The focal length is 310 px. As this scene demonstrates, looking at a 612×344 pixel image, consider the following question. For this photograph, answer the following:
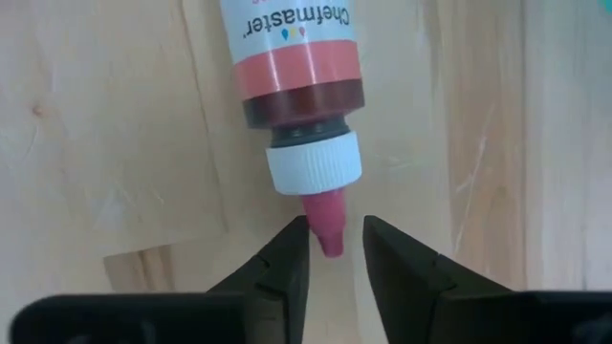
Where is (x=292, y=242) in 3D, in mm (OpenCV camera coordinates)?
(-4, 18, 82)

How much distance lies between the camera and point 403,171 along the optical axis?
0.119 m

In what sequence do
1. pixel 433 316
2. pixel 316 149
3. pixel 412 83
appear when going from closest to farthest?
pixel 433 316 → pixel 316 149 → pixel 412 83

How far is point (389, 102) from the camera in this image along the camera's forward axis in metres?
0.114

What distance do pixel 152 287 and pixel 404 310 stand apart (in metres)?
0.088

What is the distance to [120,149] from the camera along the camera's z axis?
0.333 feet

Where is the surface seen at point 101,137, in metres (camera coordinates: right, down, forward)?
(-0.066, -0.012, 0.100)

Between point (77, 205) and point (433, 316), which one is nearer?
point (433, 316)

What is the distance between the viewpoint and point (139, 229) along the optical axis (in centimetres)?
10.7

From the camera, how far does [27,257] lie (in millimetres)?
102

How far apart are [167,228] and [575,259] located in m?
0.176

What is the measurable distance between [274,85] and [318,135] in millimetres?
18

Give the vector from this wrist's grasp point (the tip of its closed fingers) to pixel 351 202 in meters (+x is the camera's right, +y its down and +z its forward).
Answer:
(0.006, -0.008, 0.009)

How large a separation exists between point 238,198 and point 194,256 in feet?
0.087

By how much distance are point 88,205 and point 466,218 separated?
14.1 cm

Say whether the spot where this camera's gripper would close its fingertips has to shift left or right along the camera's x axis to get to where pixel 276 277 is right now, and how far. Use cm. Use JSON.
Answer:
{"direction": "left", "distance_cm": 1.7}

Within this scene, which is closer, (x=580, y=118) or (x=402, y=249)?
(x=402, y=249)

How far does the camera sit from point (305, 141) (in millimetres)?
84

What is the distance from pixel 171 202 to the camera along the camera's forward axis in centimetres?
10.7

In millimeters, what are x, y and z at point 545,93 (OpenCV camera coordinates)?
(97, -32, 124)

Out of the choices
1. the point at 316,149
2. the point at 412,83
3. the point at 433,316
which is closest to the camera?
the point at 433,316

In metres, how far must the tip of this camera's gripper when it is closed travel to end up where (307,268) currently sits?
0.023

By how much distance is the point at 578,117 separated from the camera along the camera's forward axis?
0.128m

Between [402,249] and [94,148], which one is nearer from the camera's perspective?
[402,249]

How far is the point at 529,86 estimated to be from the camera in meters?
0.122

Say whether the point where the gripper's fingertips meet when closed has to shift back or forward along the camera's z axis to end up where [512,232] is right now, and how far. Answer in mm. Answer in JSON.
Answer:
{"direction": "forward", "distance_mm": 23}
